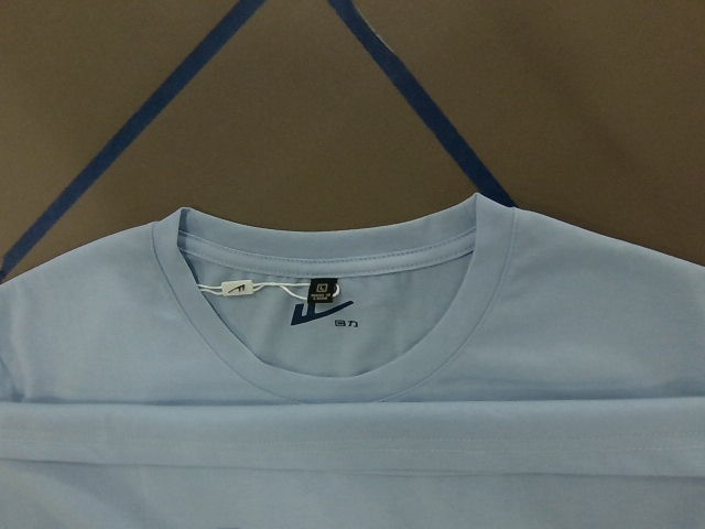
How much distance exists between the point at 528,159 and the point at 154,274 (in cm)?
21.6

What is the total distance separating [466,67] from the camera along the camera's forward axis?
9.71 inches

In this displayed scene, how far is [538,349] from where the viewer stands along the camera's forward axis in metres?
0.259

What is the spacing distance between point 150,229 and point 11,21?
0.147 metres

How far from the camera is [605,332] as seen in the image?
9.87 inches

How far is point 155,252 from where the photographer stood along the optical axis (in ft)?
0.971

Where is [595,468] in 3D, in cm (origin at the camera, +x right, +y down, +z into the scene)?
(12.4, 10.6, 26.1)

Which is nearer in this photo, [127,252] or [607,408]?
[607,408]

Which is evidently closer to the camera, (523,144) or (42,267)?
(523,144)

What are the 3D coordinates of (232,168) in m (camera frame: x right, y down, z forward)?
(-0.066, -0.052, 0.280)

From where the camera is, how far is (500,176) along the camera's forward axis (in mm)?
251

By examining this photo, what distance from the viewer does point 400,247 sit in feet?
0.872

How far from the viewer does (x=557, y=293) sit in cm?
25.2

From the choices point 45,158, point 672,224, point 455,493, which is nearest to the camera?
point 672,224

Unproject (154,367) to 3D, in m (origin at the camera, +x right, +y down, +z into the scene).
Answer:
(-0.120, 0.063, 0.308)

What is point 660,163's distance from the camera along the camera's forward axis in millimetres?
235

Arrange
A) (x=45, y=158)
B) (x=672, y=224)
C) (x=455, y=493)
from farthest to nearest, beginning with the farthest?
(x=45, y=158) → (x=455, y=493) → (x=672, y=224)

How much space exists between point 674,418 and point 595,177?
124mm

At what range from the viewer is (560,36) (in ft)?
0.774

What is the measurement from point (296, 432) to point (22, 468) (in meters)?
0.200

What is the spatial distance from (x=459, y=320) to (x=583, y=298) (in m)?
0.061

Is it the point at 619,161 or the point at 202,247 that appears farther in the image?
the point at 202,247
